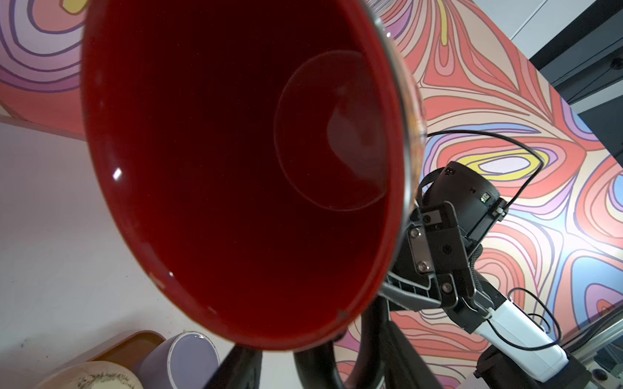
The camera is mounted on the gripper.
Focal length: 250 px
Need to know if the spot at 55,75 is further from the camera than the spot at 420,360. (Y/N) Y
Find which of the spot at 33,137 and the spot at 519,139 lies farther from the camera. The spot at 519,139
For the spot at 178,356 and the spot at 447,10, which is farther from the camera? The spot at 447,10
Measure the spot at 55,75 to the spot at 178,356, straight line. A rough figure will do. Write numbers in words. Four hundred forty-six millimetres
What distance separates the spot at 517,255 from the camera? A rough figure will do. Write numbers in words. Six hundred thirty-eight millimetres
